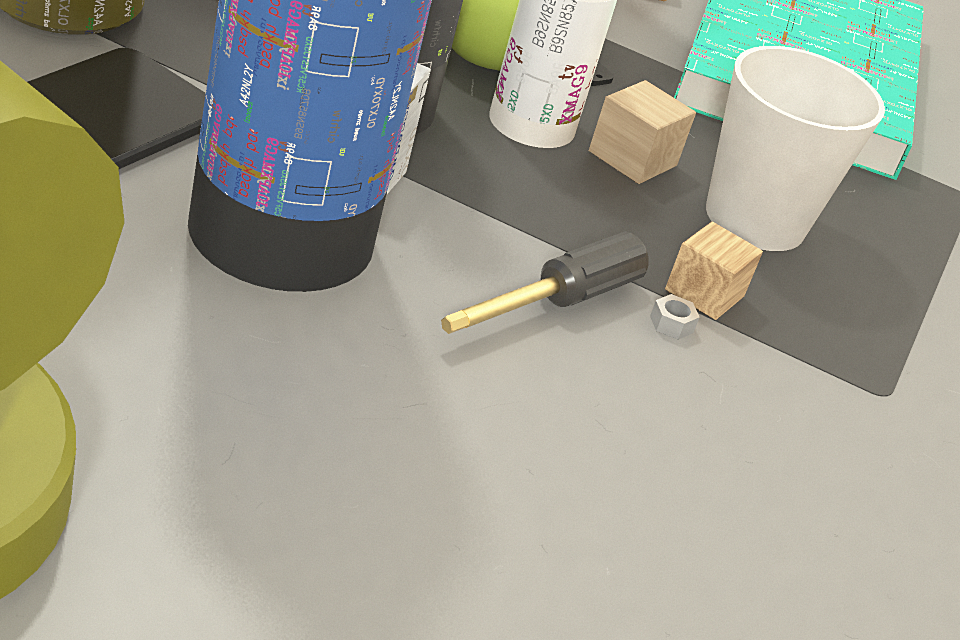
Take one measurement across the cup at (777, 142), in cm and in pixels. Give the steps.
Physical span ≈ 6.8 cm
Edges: (725, 112), (841, 180)
Span in the image = √((841 − 725)² + (180 − 112)²) = 134 px
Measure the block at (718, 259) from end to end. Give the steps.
Physical span ≈ 3.9 cm
Edges: (693, 303), (733, 234)
Span in the image = √((733 − 693)² + (303 − 234)²) = 80 px
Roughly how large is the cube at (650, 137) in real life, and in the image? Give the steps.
Physical span ≈ 5.2 cm
Edges: (602, 107), (679, 155)
Span in the image = √((679 − 602)² + (155 − 107)²) = 91 px
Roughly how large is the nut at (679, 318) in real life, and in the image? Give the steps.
Physical span ≈ 2.2 cm
Edges: (653, 308), (695, 325)
Span in the image = √((695 − 653)² + (325 − 308)²) = 45 px
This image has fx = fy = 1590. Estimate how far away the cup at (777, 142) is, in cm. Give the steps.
Distance from the camera = focal length × physical span / span in the image = 1590 × 6.8 / 134 = 80.7 cm
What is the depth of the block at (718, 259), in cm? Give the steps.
Distance from the camera = focal length × physical span / span in the image = 1590 × 3.9 / 80 = 77.5 cm
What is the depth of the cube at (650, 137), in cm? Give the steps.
Distance from the camera = focal length × physical span / span in the image = 1590 × 5.2 / 91 = 90.9 cm
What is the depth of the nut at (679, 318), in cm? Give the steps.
Distance from the camera = focal length × physical span / span in the image = 1590 × 2.2 / 45 = 77.7 cm
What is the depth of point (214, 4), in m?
0.904
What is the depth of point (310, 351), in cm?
68.9
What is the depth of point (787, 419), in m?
0.728
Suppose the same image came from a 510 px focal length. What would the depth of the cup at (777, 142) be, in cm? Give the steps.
Distance from the camera = focal length × physical span / span in the image = 510 × 6.8 / 134 = 25.9 cm
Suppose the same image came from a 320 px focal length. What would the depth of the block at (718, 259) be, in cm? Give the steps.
Distance from the camera = focal length × physical span / span in the image = 320 × 3.9 / 80 = 15.6 cm
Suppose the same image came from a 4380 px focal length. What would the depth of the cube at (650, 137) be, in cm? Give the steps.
Distance from the camera = focal length × physical span / span in the image = 4380 × 5.2 / 91 = 250.3 cm
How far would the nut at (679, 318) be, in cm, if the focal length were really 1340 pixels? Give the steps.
Distance from the camera = focal length × physical span / span in the image = 1340 × 2.2 / 45 = 65.5 cm
